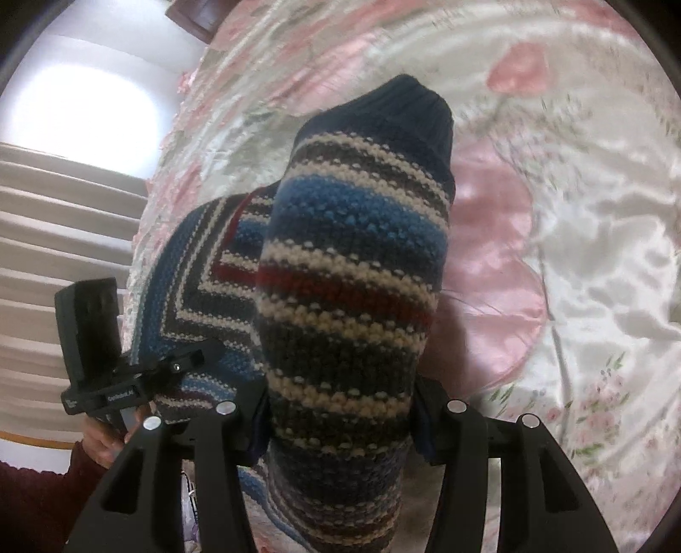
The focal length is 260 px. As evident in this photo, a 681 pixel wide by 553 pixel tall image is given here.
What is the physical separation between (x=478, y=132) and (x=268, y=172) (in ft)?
0.893

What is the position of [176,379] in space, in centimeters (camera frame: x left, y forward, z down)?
(13.0, 17.1, 7.1)

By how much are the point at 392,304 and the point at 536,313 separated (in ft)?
0.325

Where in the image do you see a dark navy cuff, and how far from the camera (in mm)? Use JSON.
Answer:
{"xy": [409, 106], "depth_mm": 93}

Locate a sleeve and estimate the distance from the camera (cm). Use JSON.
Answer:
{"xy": [353, 264], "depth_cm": 7.9}

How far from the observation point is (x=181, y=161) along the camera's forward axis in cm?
59.5

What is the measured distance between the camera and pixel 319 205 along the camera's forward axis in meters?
0.082

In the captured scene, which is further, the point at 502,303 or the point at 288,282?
the point at 502,303

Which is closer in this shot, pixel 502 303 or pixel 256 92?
pixel 502 303

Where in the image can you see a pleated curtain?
[64,255]

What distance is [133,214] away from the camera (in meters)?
1.055

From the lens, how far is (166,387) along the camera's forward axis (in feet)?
0.556

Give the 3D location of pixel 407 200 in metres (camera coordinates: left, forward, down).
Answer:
(-0.023, 0.086, -0.031)

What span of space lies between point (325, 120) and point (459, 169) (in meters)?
0.118

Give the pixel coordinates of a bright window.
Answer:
(85, 106)

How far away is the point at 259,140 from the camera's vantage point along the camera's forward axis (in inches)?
14.22

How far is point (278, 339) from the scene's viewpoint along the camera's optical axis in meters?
0.080

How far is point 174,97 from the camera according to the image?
1.114 m

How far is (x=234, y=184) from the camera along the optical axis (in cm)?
38.2

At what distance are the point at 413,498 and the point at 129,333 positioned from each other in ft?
2.962

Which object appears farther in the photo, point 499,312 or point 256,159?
point 256,159
